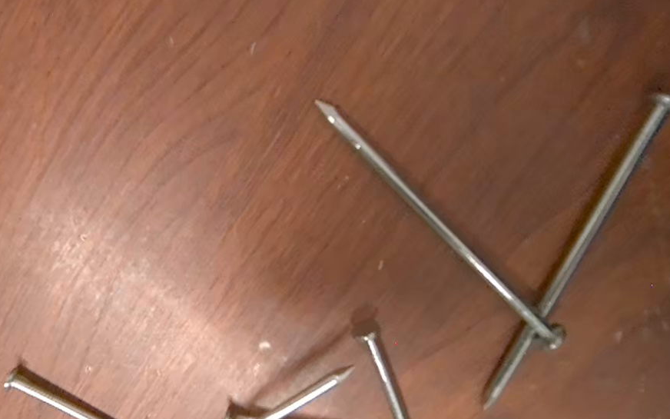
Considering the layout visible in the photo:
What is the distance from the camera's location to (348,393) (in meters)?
0.137

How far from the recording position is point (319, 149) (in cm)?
12.4

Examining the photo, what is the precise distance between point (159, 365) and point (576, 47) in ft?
0.384

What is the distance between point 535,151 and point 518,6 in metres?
0.028

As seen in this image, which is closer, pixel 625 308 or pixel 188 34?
pixel 188 34

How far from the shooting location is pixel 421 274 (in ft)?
0.435

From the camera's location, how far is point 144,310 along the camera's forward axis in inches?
5.03

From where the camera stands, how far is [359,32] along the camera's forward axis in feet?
0.394

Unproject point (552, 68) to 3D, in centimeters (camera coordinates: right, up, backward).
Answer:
(4.3, 2.6, -12.6)

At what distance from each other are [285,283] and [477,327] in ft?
0.157

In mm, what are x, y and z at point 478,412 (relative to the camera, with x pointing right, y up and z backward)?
(35, -49, -142)

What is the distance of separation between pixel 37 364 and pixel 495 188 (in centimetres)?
12.6

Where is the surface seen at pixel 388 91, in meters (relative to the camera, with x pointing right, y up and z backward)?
(0.010, 0.023, -0.123)

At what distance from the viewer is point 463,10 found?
122mm

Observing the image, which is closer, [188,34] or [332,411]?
[188,34]

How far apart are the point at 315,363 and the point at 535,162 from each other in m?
0.066

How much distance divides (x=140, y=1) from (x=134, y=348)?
0.264ft

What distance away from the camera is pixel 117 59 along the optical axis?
0.116 meters

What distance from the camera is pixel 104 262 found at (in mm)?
124

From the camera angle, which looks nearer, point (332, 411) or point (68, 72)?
point (68, 72)

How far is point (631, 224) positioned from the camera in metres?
0.135
